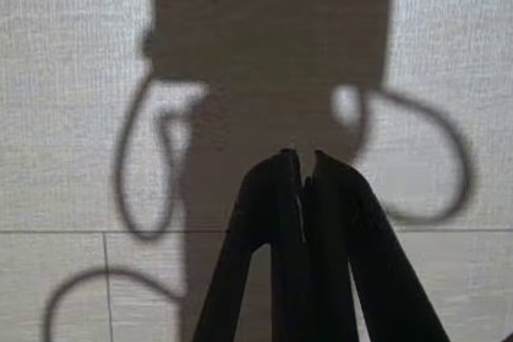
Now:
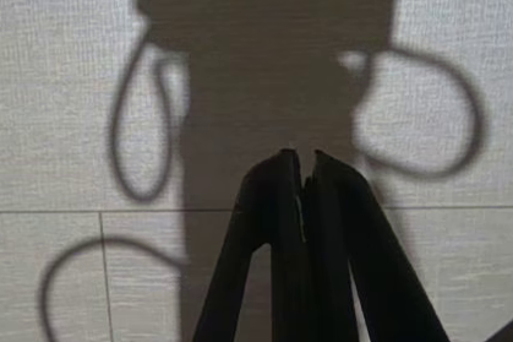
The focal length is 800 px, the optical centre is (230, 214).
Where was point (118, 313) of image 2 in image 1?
[119, 331]
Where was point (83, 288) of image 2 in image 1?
[86, 307]
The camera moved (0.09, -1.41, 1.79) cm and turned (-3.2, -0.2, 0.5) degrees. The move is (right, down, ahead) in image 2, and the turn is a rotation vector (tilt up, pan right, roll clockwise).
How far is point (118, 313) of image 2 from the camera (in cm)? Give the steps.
Match in image 1: (119, 331)
Lens distortion: small
Without the rotation = (119, 331) rotated by (3.2, 0.2, -0.5) degrees = (123, 287)
Parallax in y = 287 - 313 = -26 px
Pixels from centre = 287 - 214 = 73 px
Depth = (focal length * move down - pixels from centre * move ahead) / parallax = (800 * (-1.41) - 73 * 1.79) / (-26) = (-1128 - 130.67) / (-26) = -1258.67 / (-26) = 48.4 cm
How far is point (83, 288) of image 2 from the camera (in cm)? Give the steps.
Match in image 1: (86, 307)
Lens distortion: small
Without the rotation = (86, 307) rotated by (3.2, 0.2, -0.5) degrees = (90, 263)
Parallax in y = 263 - 288 = -25 px
Pixels from centre = 263 - 214 = 49 px
Depth = (focal length * move down - pixels from centre * move ahead) / parallax = (800 * (-1.41) - 49 * 1.79) / (-25) = (-1128 - 87.71) / (-25) = -1215.71 / (-25) = 48.6 cm
